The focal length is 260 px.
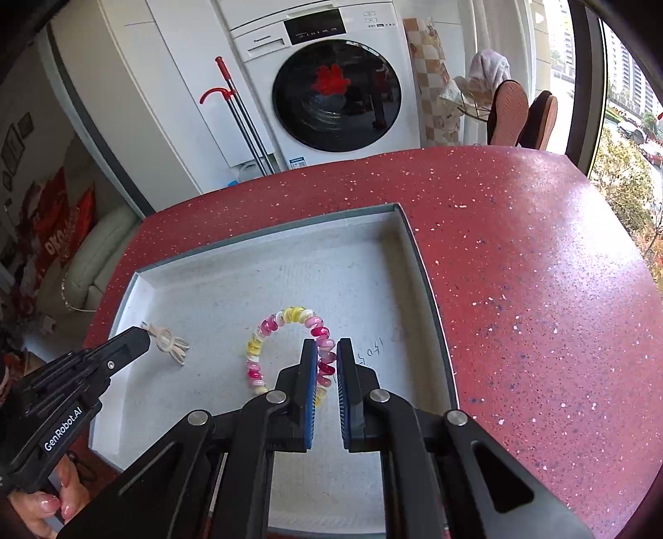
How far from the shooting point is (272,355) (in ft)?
0.570

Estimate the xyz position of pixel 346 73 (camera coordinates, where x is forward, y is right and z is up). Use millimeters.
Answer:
(701, 82, 773)

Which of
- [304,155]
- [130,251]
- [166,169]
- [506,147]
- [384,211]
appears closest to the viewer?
[384,211]

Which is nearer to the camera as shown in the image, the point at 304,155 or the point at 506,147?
the point at 506,147

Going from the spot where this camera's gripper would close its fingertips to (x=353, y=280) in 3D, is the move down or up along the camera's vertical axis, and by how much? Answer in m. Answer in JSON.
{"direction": "up", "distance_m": 0.038}

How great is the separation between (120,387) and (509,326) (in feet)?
1.137

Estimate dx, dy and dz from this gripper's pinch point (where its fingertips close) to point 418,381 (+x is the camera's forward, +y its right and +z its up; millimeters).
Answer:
(9, 56, -23)

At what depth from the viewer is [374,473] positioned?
0.113 meters

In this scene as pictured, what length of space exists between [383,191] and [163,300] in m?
0.268

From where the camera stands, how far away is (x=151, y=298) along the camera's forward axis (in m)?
0.251

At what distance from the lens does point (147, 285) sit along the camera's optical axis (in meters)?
0.249

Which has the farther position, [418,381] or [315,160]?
[315,160]

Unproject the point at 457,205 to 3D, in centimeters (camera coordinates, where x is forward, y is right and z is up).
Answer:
(21.5, 12.9, 7.5)

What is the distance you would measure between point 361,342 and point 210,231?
9.57 inches

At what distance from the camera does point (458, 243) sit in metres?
0.191

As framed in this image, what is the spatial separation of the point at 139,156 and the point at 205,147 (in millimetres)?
295

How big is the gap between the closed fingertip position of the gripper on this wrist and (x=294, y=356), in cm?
4.7

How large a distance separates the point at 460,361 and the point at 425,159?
24.4 centimetres

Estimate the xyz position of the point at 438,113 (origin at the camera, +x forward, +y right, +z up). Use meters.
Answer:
(0.838, 0.492, 0.731)

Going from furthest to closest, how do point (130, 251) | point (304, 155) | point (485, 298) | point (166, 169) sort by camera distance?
point (304, 155) → point (166, 169) → point (130, 251) → point (485, 298)

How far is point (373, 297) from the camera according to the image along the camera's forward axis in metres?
0.180

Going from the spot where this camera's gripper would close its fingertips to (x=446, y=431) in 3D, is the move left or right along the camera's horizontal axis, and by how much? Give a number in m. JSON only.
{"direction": "right", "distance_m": 0.033}

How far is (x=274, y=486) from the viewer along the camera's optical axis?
0.119 meters

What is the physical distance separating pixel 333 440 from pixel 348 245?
0.151m

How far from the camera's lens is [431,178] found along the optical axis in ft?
0.813

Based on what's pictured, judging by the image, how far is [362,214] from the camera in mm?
194

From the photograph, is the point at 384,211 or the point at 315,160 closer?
the point at 384,211
